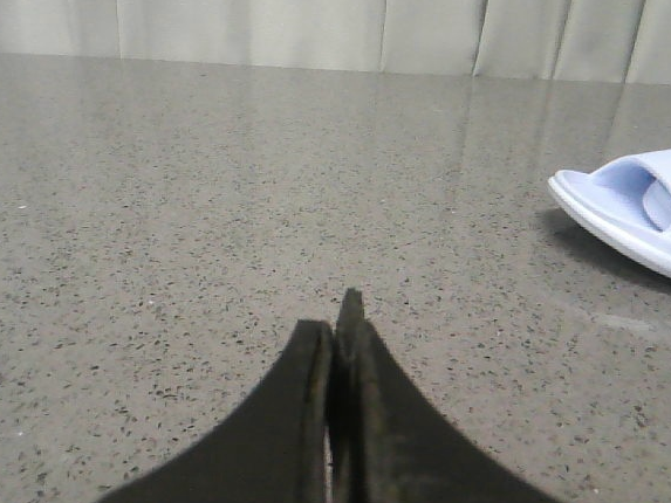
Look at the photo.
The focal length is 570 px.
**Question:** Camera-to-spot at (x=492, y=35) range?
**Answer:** Measured from the camera, the spot at (x=492, y=35) is 69.0 cm away.

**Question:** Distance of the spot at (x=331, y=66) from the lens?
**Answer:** The range from the camera to the spot at (x=331, y=66) is 71.2 cm.

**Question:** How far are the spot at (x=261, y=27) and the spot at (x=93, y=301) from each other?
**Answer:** The spot at (x=261, y=27) and the spot at (x=93, y=301) are 52.0 cm apart.

